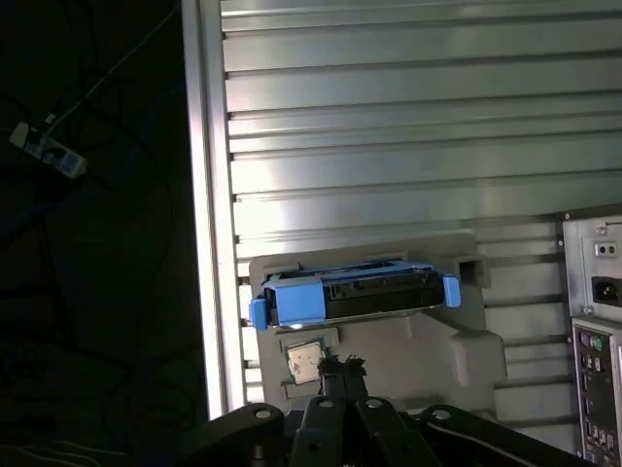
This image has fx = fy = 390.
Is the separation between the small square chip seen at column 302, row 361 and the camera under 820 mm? yep
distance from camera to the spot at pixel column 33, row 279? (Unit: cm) Estimated at 112.9 cm.
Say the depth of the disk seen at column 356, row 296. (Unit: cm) Close to 21.3 cm.
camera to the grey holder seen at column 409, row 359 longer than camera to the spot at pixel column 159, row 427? nope
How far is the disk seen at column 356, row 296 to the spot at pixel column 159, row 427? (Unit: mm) It comes to 1190 mm.
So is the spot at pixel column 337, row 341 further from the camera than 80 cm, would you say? nope
